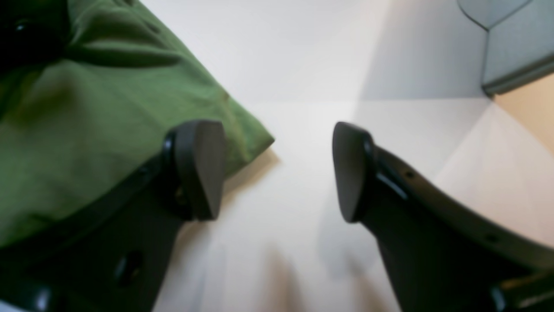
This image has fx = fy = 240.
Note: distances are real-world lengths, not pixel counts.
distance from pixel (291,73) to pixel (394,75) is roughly 116 millimetres
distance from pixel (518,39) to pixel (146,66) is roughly 385 millimetres
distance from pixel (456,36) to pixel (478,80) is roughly 61 millimetres
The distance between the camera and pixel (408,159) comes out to 242 millimetres.
